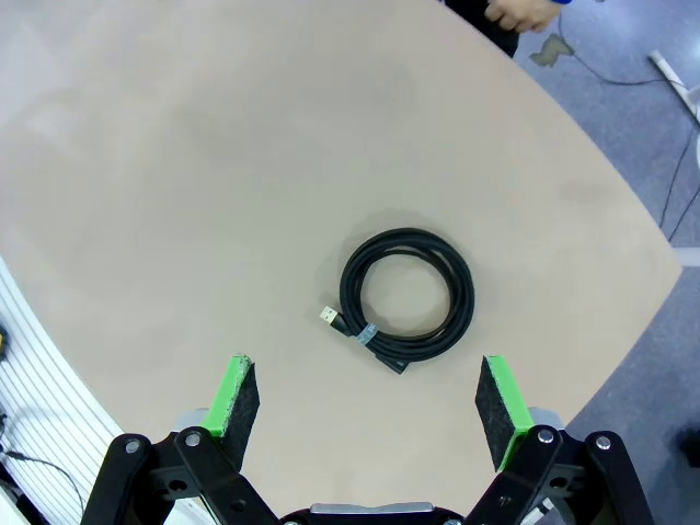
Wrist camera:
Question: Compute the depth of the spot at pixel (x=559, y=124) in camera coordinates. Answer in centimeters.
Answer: 36.3 centimeters.

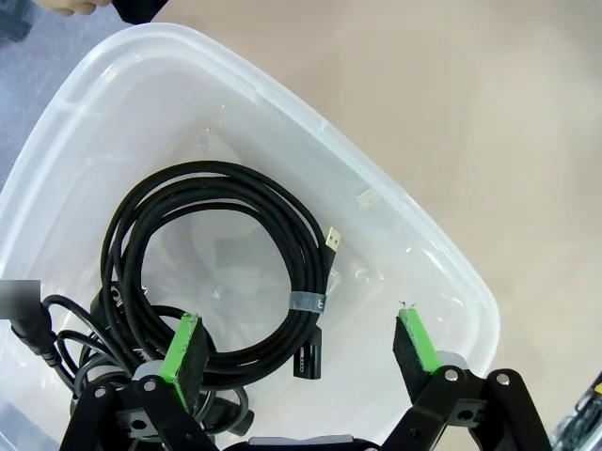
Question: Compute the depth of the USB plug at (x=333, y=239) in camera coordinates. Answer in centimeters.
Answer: 21.8 centimeters.

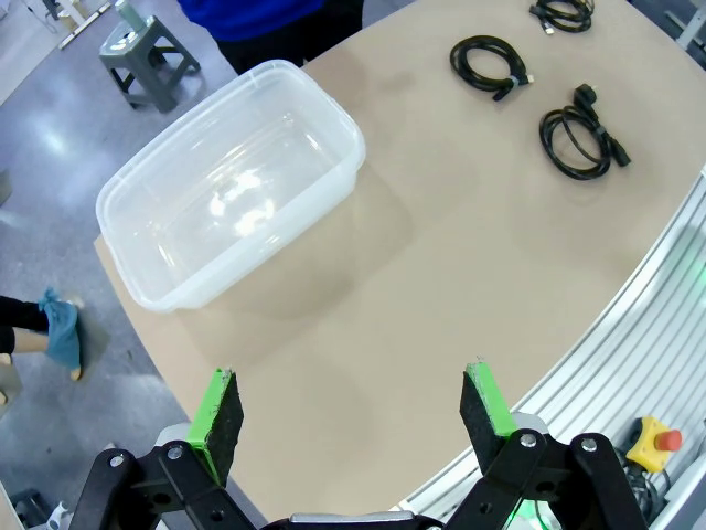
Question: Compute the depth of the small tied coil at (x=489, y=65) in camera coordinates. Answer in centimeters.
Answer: 58.2 centimeters.

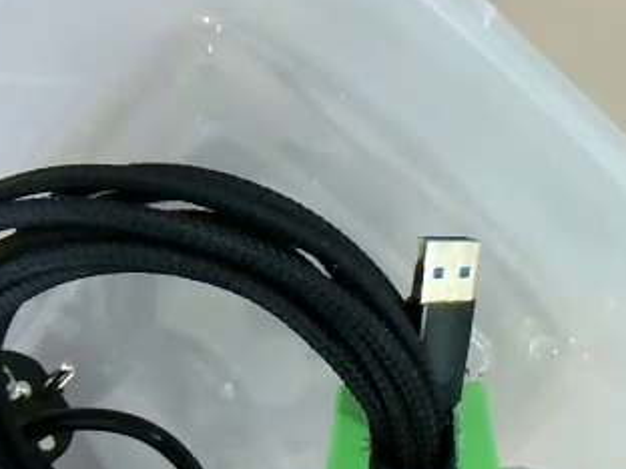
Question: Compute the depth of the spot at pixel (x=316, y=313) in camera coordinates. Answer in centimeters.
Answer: 12.7 centimeters.

